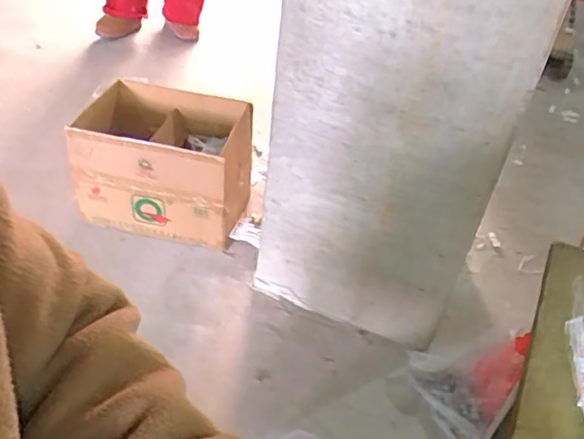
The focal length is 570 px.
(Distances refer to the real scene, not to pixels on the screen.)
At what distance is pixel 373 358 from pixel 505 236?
589 millimetres

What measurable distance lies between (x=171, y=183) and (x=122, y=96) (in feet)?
1.141

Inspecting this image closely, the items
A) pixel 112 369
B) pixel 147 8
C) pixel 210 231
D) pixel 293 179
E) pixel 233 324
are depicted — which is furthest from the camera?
pixel 147 8

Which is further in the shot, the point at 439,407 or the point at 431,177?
the point at 439,407

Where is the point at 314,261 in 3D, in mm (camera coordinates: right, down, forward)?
(50, 94, 1279)

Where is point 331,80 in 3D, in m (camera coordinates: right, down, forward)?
(0.067, -0.240, 0.989)

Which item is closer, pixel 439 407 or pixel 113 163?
pixel 439 407

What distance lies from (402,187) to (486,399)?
47.1 centimetres

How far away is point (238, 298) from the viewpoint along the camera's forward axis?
53.37 inches

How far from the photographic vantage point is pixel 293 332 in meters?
1.340

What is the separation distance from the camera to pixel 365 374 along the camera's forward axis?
1.278m

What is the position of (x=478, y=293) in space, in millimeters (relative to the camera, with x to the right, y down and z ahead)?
(488, 193, 1502)

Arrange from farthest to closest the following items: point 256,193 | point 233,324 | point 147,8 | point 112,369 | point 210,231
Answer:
point 147,8 > point 256,193 > point 210,231 > point 233,324 > point 112,369

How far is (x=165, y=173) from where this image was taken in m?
1.353

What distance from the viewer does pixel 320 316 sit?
4.488 feet

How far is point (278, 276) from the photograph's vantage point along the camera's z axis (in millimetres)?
1354

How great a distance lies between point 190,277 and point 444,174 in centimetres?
68.5

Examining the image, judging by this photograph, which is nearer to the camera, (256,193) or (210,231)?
(210,231)

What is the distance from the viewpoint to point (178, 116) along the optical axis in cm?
154.9

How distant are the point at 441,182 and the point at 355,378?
0.493 metres

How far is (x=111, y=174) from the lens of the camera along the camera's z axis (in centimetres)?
139.4

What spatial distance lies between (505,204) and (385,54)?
3.109 ft

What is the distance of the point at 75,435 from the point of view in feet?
0.840
